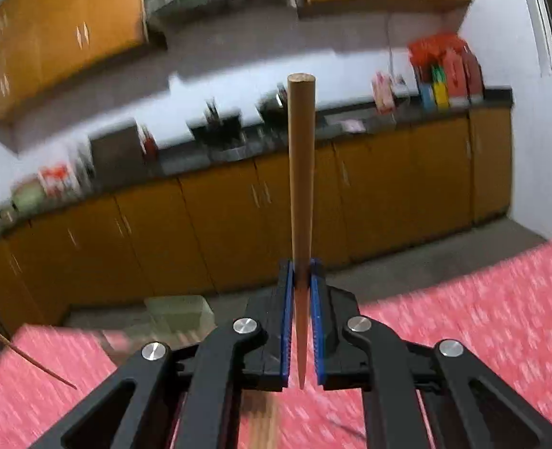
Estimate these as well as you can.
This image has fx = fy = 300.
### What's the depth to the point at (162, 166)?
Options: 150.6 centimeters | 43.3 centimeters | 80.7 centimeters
150.6 centimeters

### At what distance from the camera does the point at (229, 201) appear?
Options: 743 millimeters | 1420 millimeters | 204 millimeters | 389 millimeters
1420 millimeters

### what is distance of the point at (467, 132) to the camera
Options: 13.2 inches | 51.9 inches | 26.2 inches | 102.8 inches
51.9 inches

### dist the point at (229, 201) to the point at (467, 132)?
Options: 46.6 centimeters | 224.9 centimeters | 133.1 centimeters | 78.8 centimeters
133.1 centimeters

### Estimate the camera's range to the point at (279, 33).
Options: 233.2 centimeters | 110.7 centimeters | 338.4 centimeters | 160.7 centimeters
160.7 centimeters

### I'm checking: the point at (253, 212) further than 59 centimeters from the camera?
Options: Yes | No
Yes

